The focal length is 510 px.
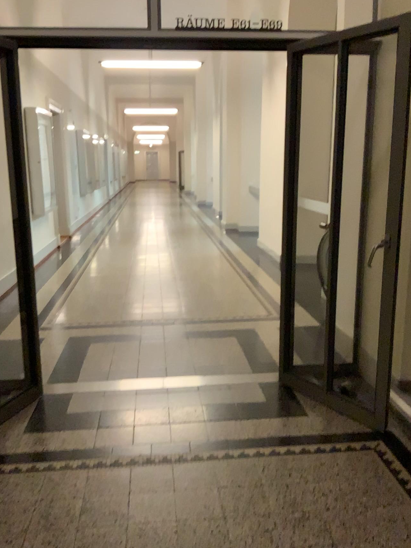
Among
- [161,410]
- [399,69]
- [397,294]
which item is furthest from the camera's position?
[161,410]

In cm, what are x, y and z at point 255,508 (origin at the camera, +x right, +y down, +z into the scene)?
(21, 100, 220)

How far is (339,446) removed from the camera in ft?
8.76

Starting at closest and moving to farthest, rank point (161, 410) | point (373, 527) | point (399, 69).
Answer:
point (373, 527) → point (399, 69) → point (161, 410)

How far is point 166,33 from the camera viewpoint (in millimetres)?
2934

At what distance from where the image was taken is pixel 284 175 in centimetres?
315

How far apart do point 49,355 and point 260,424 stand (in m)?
1.82

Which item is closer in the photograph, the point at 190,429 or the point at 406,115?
the point at 406,115

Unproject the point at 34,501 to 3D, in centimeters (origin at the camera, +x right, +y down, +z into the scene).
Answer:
(-75, 99, 226)

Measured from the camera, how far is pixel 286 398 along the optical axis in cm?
318

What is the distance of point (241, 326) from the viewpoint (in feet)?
15.2

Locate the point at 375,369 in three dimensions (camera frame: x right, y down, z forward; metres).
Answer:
(0.96, 0.54, 2.90)

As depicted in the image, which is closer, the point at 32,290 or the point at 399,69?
the point at 399,69

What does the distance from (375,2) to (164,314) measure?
10.1 feet

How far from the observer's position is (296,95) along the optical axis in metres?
3.00

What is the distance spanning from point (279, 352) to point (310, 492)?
1.16 meters

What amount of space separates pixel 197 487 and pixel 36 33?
258cm

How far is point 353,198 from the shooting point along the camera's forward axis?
3.53m

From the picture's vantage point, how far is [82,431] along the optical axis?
2819 mm

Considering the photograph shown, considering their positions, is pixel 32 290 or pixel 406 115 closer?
pixel 406 115

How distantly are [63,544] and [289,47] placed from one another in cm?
276

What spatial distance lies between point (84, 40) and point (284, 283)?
1880 millimetres

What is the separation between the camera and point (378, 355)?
2.78 m
